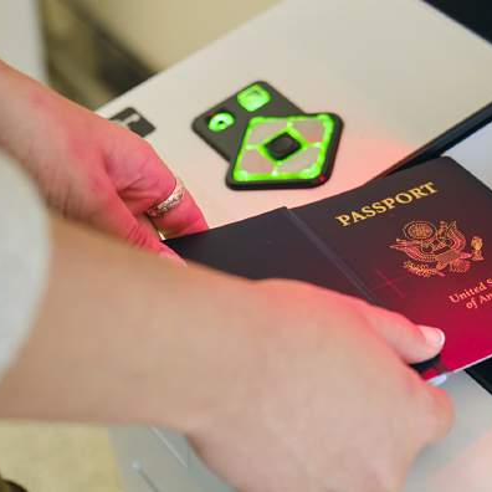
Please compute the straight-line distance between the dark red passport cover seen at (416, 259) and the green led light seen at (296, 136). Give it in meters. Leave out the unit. 0.146
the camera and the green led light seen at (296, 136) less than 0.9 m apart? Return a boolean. True
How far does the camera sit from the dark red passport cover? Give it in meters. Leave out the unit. 0.426
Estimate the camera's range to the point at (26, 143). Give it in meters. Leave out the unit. 0.412
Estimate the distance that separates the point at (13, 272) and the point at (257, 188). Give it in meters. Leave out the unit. 0.262
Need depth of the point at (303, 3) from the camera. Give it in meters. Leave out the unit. 0.623
